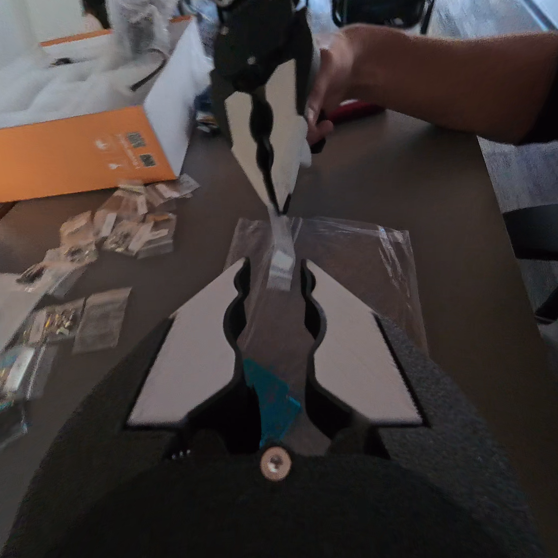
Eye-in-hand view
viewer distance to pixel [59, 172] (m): 0.340
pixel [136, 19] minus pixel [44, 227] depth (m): 0.079
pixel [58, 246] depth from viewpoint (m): 0.311
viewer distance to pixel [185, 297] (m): 0.250
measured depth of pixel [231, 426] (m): 0.168
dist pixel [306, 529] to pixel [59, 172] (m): 0.439
